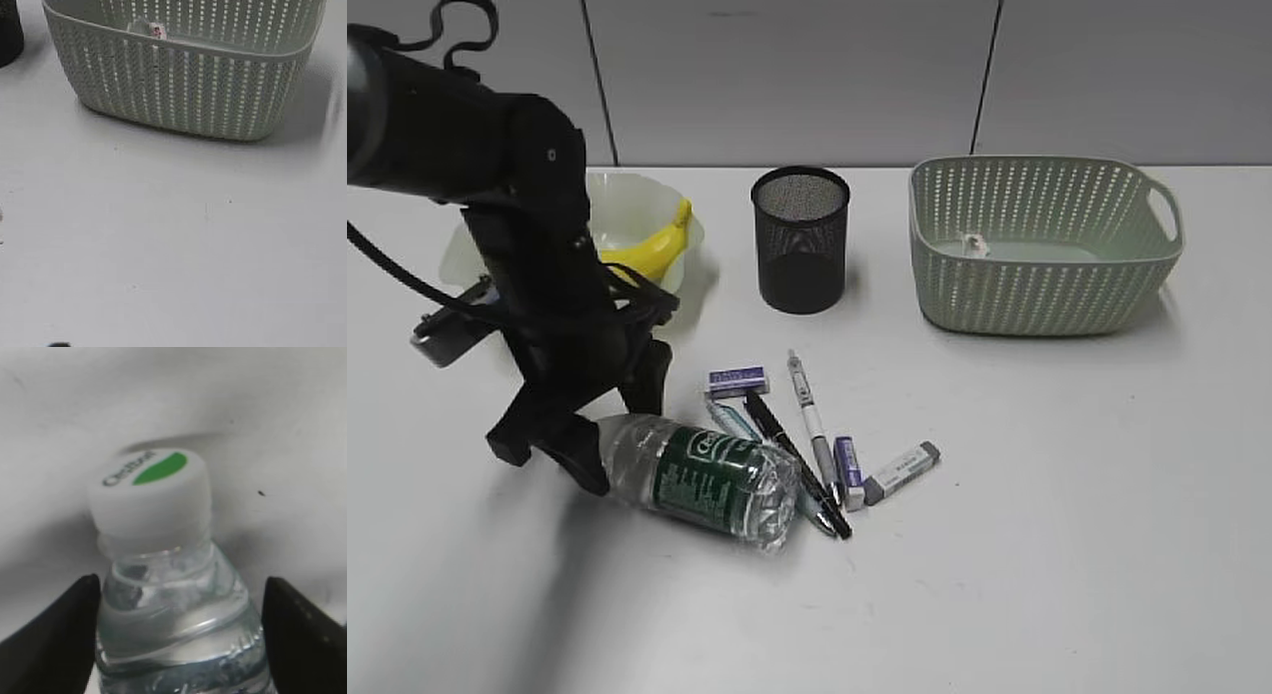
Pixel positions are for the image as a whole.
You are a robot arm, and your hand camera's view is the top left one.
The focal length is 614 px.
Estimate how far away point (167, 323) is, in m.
0.40
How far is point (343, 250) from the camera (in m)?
0.45
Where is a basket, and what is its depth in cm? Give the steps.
Pixel: (185, 58)
Endpoints: (60, 62), (306, 62)
Apparent span = 306 - 60 = 246 px
Physical span: about 18.8 cm
Distance = focal length * physical span / apparent span = 614 * 18.8 / 246 = 46.9 cm
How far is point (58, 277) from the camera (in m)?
0.41
